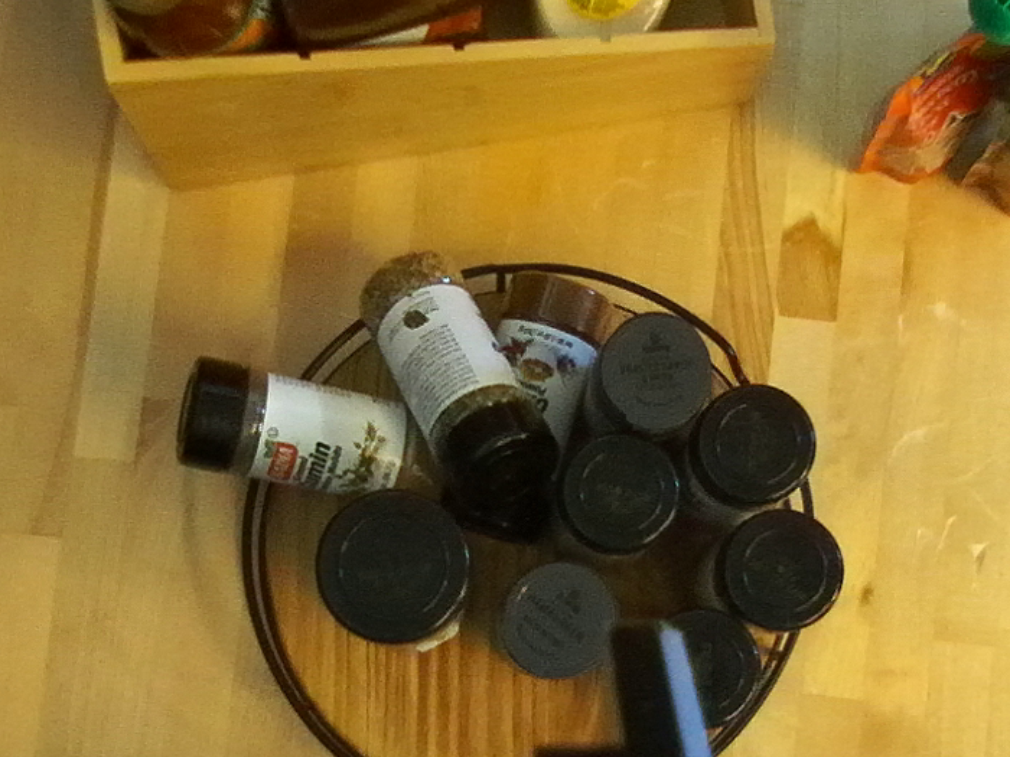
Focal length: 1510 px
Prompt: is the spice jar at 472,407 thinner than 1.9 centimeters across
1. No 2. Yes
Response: 1.

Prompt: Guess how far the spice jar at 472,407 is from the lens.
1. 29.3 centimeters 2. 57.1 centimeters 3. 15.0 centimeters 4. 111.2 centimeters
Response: 2.

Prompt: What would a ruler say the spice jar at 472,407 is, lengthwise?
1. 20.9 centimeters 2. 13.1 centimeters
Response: 2.

